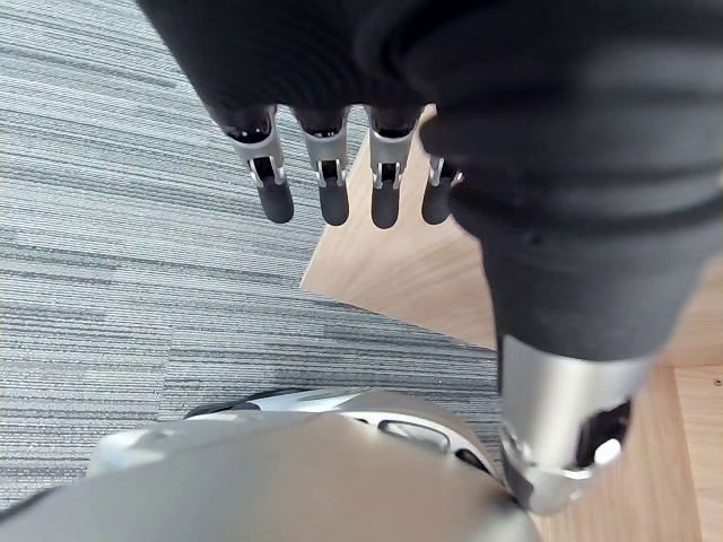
camera distance: the surface at (163, 435) less than the surface at (664, 189)? Answer: No
Now determine: the surface at (438, 184) or the surface at (16, 246), which is farther from the camera? Answer in a sentence. Answer: My answer is the surface at (16, 246).
The surface at (51, 359) closer than the surface at (292, 426)? Answer: No
Quick one: depth of the surface at (94, 366) (centimetres)? Answer in a sentence. Answer: The camera is 47 cm from the surface at (94, 366).
If you measured straight from the surface at (16, 246) to the surface at (51, 359) with a ruler, what would you get (centimetres)? Tell me briefly. Answer: 17 cm
